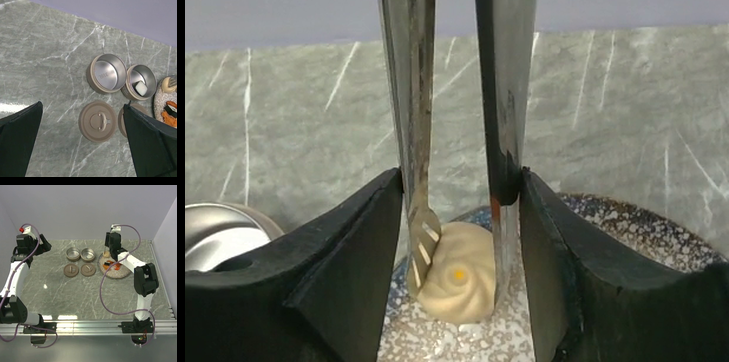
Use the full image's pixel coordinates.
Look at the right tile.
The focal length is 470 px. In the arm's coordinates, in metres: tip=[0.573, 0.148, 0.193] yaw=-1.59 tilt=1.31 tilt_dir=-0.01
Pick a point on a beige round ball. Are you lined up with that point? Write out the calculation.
Beige round ball: at (457, 283)
Going straight down, the gripper lands at: (479, 254)
Error right in the image: about -0.012 m
Error up in the image: about -0.016 m
Image right, in the arm's axes = (cos(yaw), sin(yaw)) = (cos(-1.59), sin(-1.59)) = (-0.019, -1.000)
Image up, in the arm's axes = (-sin(yaw), cos(yaw)) = (1.000, -0.019)
Move = error right * image right + error up * image up = -0.012 * (-0.019, -1.000) + (-0.016) * (1.000, -0.019) = (-0.016, 0.012) m
Goal = tip + move = (0.573, 0.148) + (-0.016, 0.012) = (0.557, 0.160) m
Distance to move = sqrt((-0.016)^2 + 0.012^2) = 0.02000 m
Lined up (within 0.02 m)? 0.02000 >= 0.02, so no
